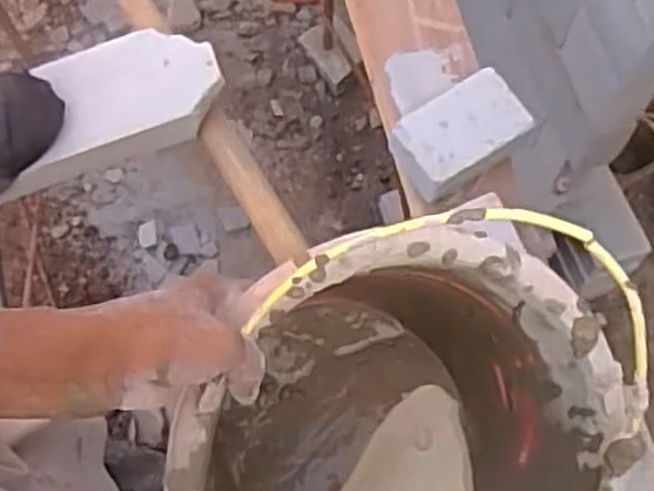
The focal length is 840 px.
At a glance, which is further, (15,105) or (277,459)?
(15,105)

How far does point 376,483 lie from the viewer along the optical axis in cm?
41.6

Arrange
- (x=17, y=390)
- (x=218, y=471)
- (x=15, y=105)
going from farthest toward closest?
(x=15, y=105) → (x=218, y=471) → (x=17, y=390)

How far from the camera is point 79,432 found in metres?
0.59

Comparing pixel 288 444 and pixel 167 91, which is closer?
pixel 288 444

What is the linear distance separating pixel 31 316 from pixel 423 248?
9.02 inches

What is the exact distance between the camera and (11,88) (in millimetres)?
1606

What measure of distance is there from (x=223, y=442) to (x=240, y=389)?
229 millimetres

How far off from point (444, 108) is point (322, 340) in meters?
0.97

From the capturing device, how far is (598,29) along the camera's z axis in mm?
2204

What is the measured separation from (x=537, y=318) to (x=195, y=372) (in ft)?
0.77

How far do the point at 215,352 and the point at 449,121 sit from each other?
1.22 meters

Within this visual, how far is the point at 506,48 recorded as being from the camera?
99.42 inches

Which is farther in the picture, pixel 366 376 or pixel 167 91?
pixel 167 91

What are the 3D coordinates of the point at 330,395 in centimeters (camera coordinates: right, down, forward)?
(0.2, 12.2, 68.3)

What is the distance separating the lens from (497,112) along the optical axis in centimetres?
157.0

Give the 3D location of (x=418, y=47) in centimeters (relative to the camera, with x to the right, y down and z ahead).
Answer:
(17.2, -38.1, 170.7)

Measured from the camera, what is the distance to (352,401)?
684 mm

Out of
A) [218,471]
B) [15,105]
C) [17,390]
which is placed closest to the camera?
[17,390]

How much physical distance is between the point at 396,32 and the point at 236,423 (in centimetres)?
120.7

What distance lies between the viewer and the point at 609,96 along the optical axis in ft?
7.26

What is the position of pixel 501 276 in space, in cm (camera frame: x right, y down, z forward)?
(10.3, 2.0, 52.4)

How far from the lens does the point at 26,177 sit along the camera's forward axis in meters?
1.66
